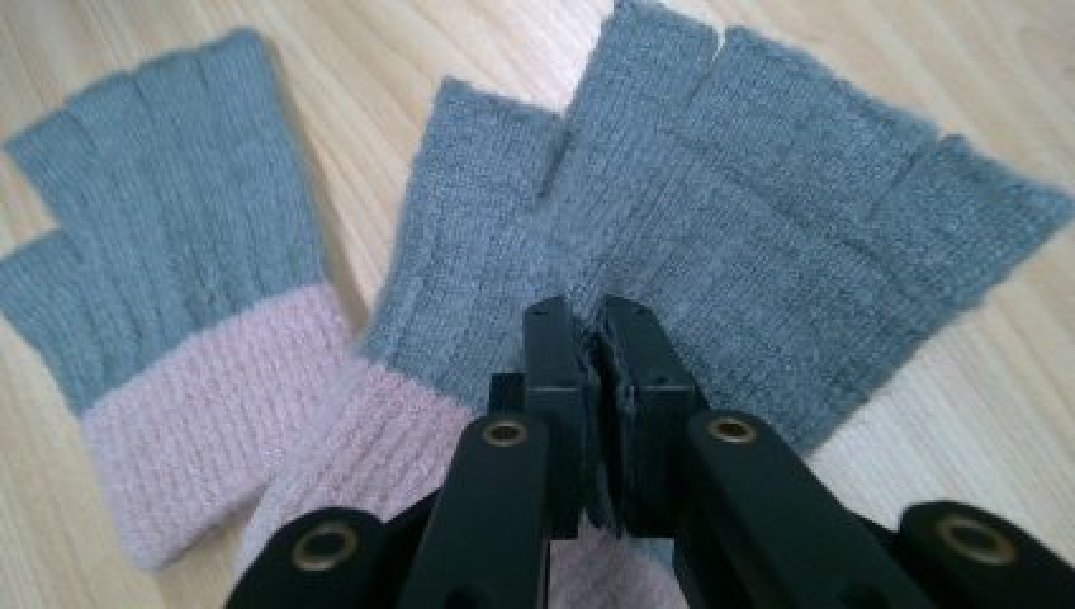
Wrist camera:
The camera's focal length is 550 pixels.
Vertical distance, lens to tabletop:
17.3 cm
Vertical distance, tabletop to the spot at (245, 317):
1.6 cm
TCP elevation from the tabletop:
6.1 cm
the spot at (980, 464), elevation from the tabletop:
0.0 cm
